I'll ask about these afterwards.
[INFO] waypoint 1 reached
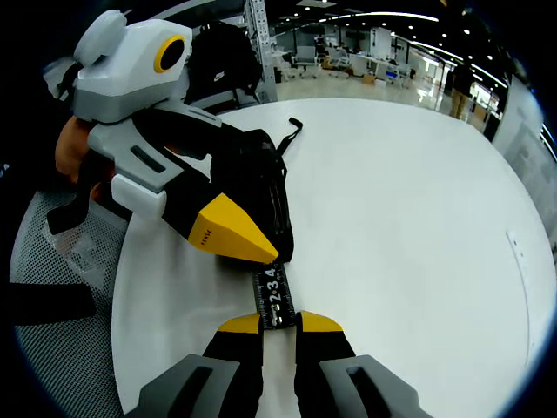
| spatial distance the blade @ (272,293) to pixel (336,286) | 5.7 centimetres |
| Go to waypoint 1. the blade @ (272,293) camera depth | 11.2 centimetres |
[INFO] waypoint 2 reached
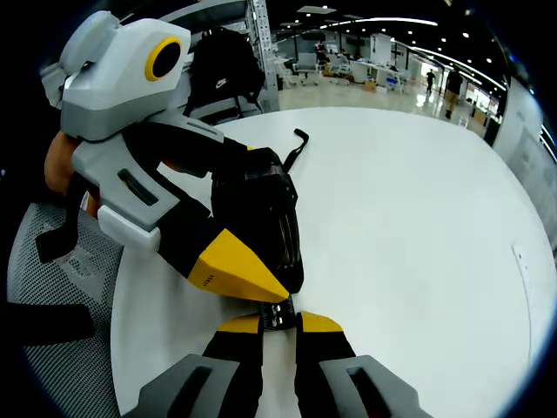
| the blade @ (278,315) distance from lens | 10.8 centimetres |
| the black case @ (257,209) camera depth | 8.3 centimetres |
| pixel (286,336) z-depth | 12.0 centimetres |
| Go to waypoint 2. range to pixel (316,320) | 9.1 centimetres |
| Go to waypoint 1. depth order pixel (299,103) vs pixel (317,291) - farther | pixel (299,103) |
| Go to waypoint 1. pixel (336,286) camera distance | 13.8 centimetres |
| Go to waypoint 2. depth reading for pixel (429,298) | 11.5 centimetres |
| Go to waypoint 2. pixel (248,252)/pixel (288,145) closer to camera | pixel (248,252) |
